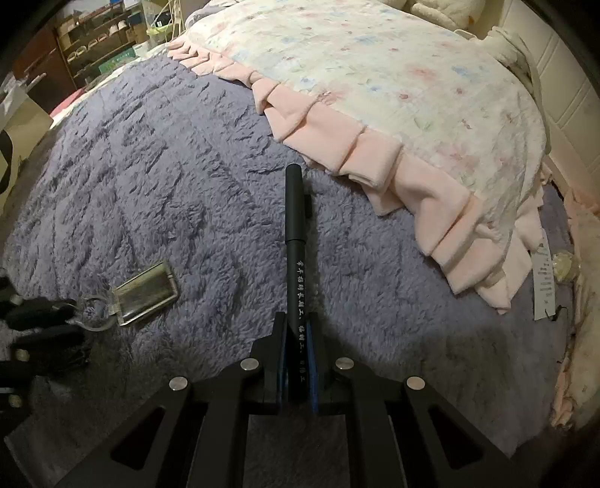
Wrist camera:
How far does the black pen near (294, 233) lie from the point of view of this shot? I need it in inches.
=> 4.8 inches.
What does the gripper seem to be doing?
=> It seems to be picking up or putting down a black pen on a fuzzy blanket.
I'd like the distance from the camera to point (431, 378). I need it in inches.
=> 4.1 inches.
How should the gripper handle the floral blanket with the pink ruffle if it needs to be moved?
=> Pinch a fold of the fabric and pull it slowly so the ruffle doesn't snag or tear.
Which has the larger depth value, point (184, 366) or the purple fleece blanket near (169, 188)?
=> The purple fleece blanket near (169, 188).
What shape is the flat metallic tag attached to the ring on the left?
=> Rectangular
Say which is nearer to the lens: point (417, 105) or point (186, 144).
=> Point (417, 105).
